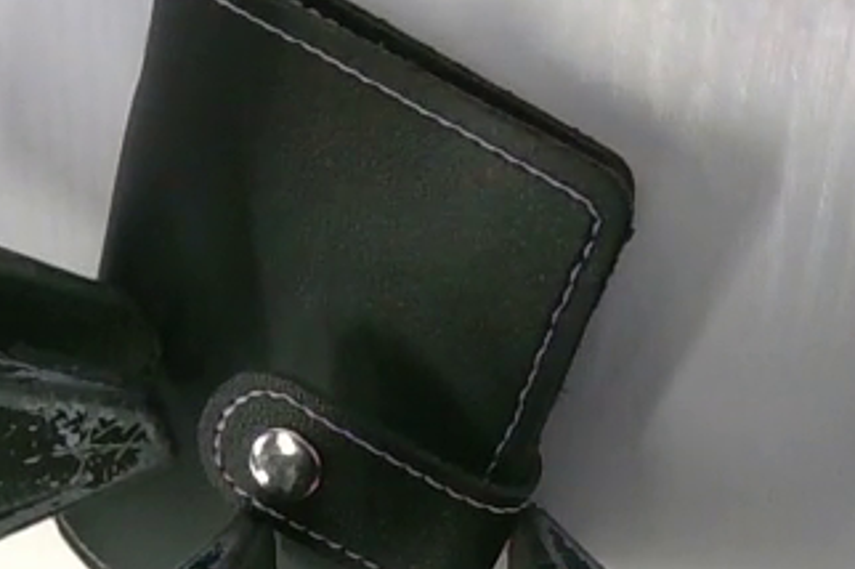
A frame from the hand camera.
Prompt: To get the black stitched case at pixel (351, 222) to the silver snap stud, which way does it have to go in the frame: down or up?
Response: Down

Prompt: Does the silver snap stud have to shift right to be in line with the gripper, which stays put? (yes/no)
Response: Yes

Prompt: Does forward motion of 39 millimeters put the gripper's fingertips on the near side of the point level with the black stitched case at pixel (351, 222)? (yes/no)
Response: No

